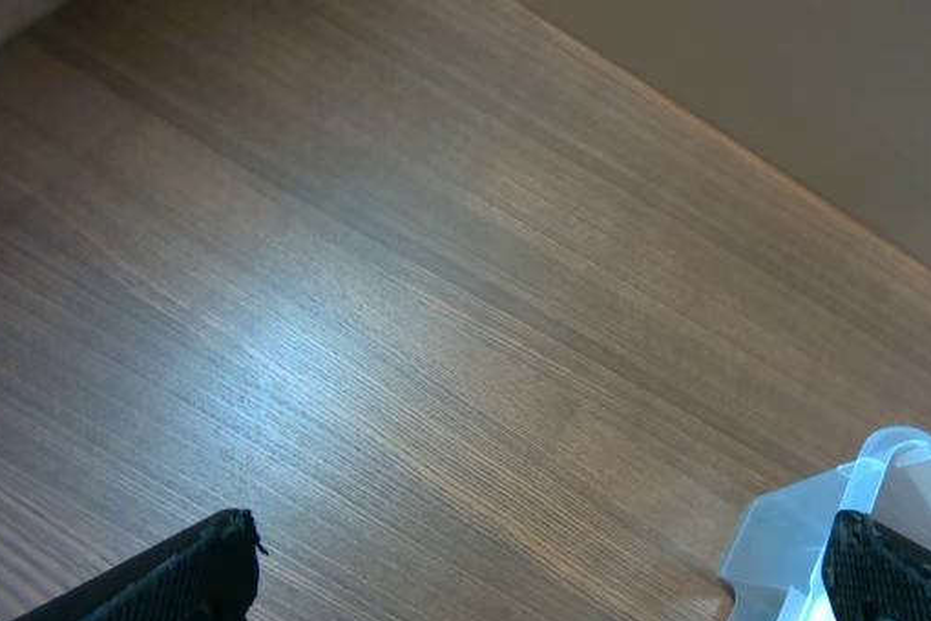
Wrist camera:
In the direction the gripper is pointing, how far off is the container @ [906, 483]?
In the gripper's forward direction, the gap from the tips to the container @ [906, 483] measures 171 mm.

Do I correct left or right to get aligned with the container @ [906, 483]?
Compared with the jaws, the container @ [906, 483] is off to the right.

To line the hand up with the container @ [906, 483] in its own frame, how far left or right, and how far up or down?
To line the gripper up with the container @ [906, 483] in its own frame, it should move 189 mm right and 135 mm down.

